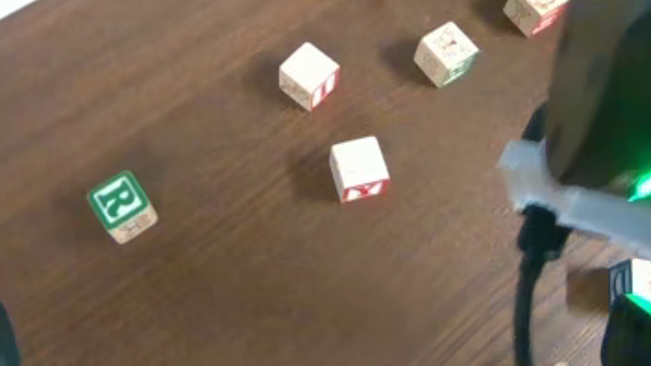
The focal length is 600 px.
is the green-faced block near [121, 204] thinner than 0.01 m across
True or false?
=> false
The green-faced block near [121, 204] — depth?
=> I'd say 14.6 in.
